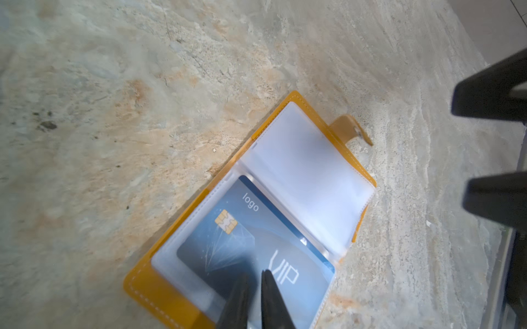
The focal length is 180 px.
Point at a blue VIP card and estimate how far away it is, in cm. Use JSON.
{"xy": [244, 239], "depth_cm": 10.4}
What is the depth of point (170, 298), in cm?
9.0
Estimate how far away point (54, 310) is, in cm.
7.9
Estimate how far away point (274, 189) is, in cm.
12.2
